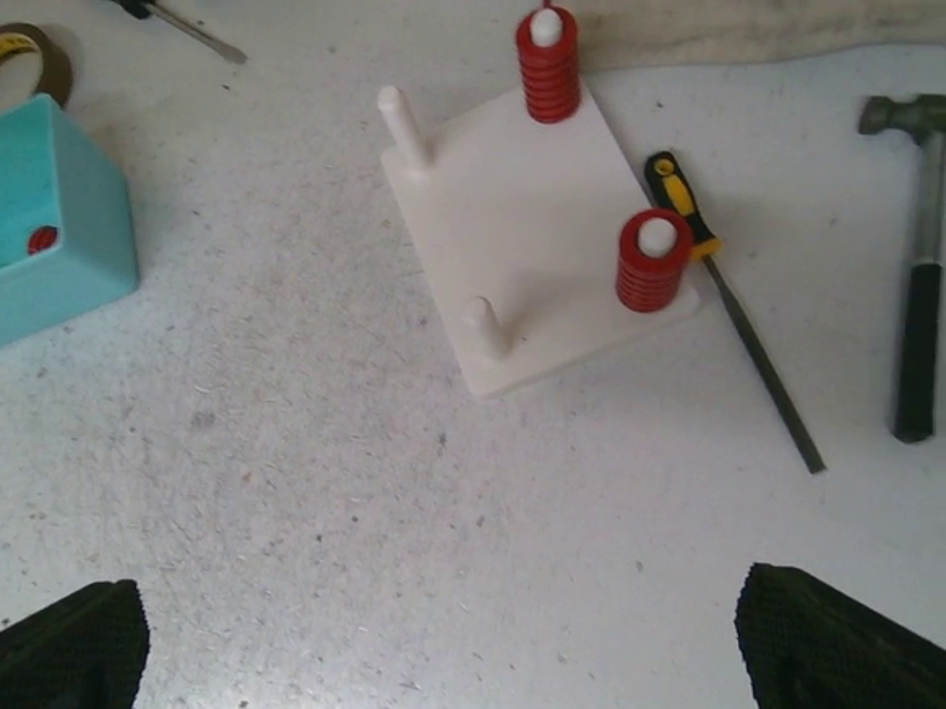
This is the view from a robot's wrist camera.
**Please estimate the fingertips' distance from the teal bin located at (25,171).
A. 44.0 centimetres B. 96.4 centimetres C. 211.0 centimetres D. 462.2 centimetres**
A

